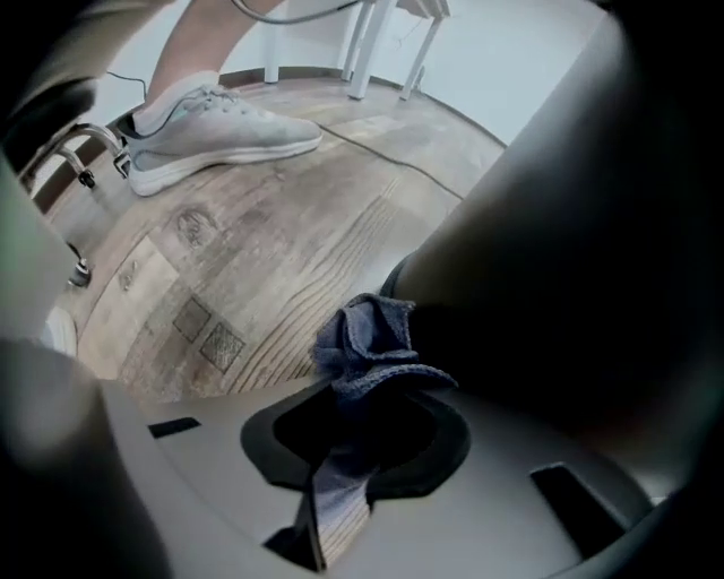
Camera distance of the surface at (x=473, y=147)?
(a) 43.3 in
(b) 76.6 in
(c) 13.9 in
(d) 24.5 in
(d) 24.5 in

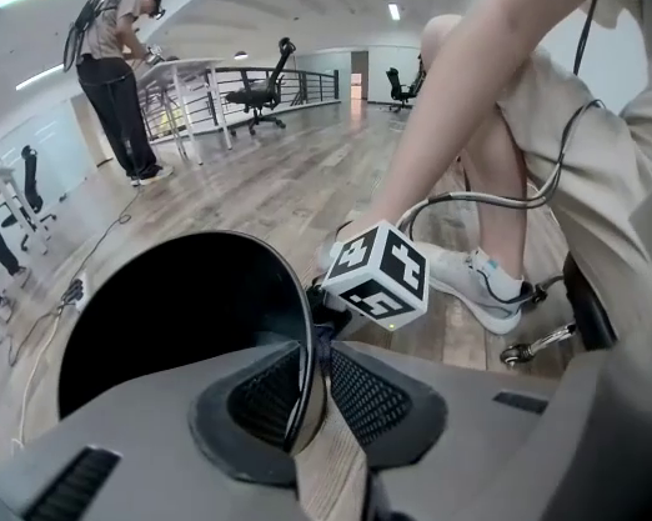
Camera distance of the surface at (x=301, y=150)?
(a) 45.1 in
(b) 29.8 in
(a) 45.1 in

